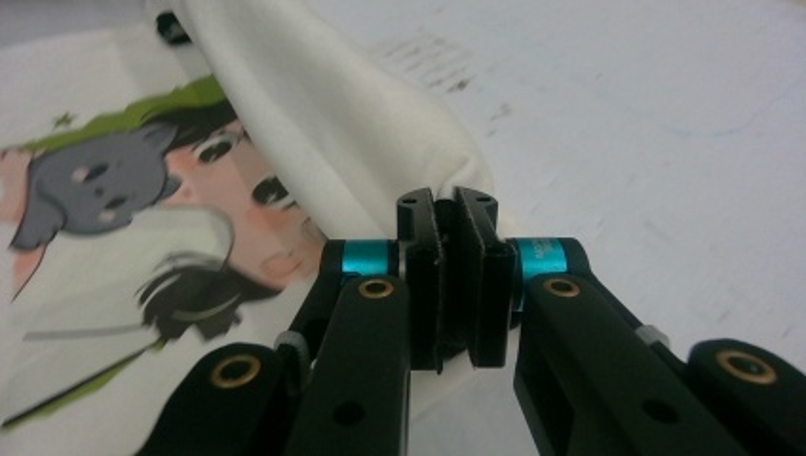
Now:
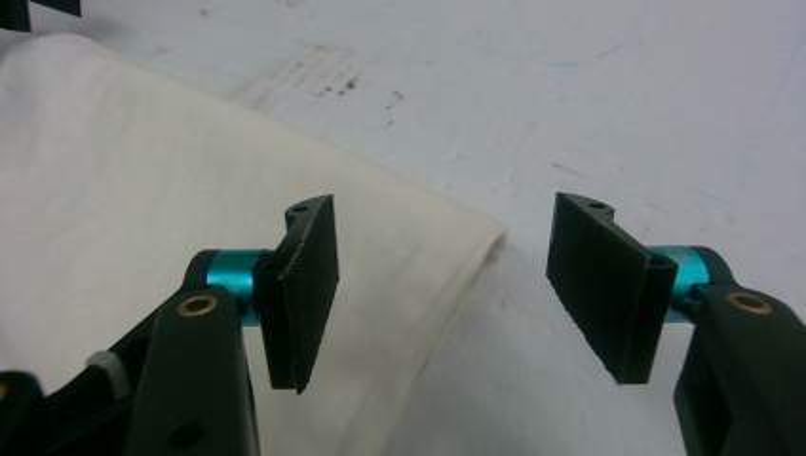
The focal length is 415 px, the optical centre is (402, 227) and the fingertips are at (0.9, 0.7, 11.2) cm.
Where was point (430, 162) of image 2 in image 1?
[522, 182]
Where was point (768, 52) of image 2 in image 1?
out of view
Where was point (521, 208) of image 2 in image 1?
[603, 253]
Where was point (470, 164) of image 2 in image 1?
[561, 196]
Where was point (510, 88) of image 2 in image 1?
[618, 137]
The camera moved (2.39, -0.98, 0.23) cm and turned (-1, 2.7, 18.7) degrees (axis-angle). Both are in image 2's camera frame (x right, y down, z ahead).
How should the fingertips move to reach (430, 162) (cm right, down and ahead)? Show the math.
In image 1: (522, 182)
Lens distortion: small
With the camera's turn undone = (522, 182) rotated by (1, -2.7, -18.7) degrees = (480, 143)
Disparity in x = 480 - 430 = 50 px
Pixels from centre = 480 - 402 = 78 px
Depth = (focal length * move right - pixels from centre * move ahead) / disparity = (415 * 2.39 - 78 * 0.23) / 50 = (991.85 - 17.94) / 50 = 973.91 / 50 = 19.5 cm
Right of the camera = (x - centre x) * depth / focal length = (430 - 402) * 19.5 / 415 = 1.3 cm
Down from the camera = (y - centre y) * depth / focal length = (162 - 227) * 19.5 / 415 = -3.1 cm
Offset = (right, down, depth) - fingertips = (1.3, -3.1, 19.5) - (0.9, 0.7, 11.2) = (0.4, -3.8, 8.3) cm
Would closing now pinch that exact spot? no
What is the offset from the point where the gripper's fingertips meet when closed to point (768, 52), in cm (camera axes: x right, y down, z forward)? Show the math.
In image 1: out of view, so can't triangulate
Estimated depth ~ 19.6 cm
Right of the camera ~ 17.5 cm
Down from the camera ~ -8.4 cm
Offset = (right, down, depth) - fingertips = (17.5, -8.4, 19.6) - (0.9, 0.7, 11.2) = (16.6, -9.1, 8.4) cm
Would closing now pinch that exact spot? no
